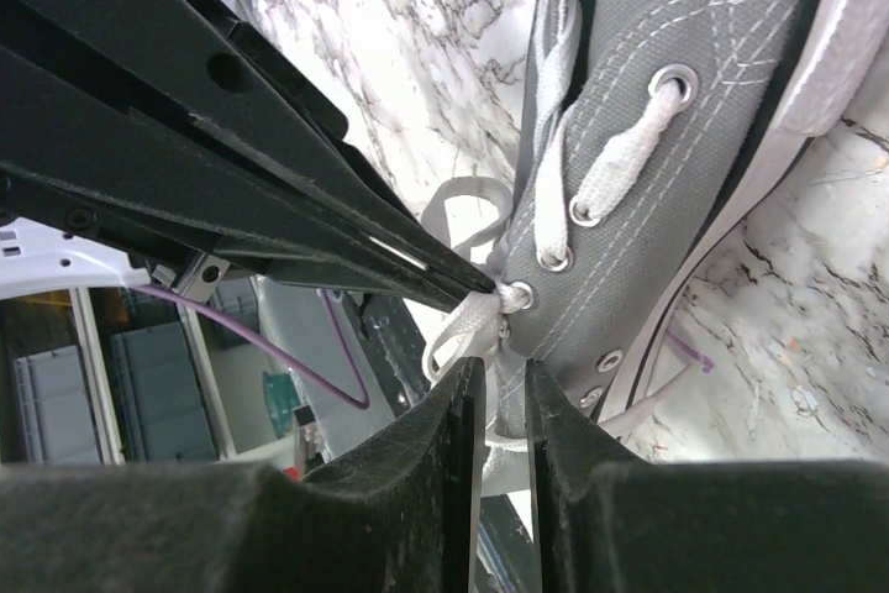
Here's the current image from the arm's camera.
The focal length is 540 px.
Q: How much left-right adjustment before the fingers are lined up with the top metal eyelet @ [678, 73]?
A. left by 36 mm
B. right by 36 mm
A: B
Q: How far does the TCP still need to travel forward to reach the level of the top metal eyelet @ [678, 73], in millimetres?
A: 19 mm
